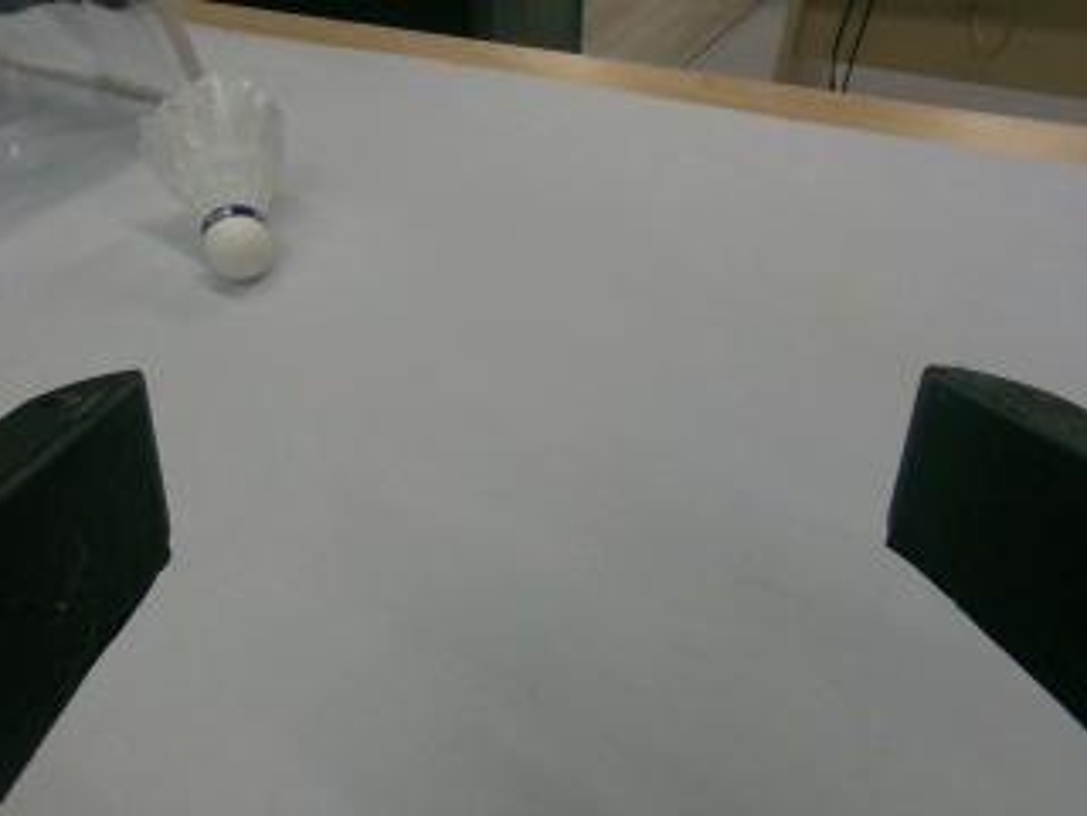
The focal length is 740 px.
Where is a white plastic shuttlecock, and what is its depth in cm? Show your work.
Location: (212, 134)
Endpoints: (188, 201), (281, 144)
Apparent span = sqrt((281 - 188)^2 + (201 - 144)^2) = 109 px
True span ≈ 4.7 cm
Depth = focal length * true span / apparent span = 740 * 4.7 / 109 = 31.9 cm
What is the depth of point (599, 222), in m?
0.32
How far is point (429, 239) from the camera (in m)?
0.31
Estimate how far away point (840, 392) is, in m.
0.23
